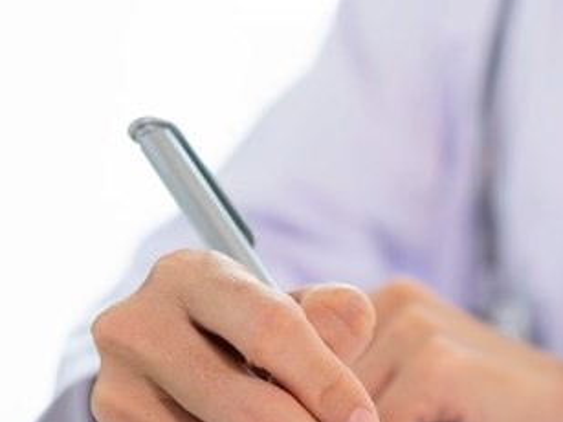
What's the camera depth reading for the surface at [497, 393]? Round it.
64 centimeters
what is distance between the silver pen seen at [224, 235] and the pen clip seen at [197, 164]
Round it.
2 centimeters
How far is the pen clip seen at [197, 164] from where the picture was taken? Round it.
52 centimeters
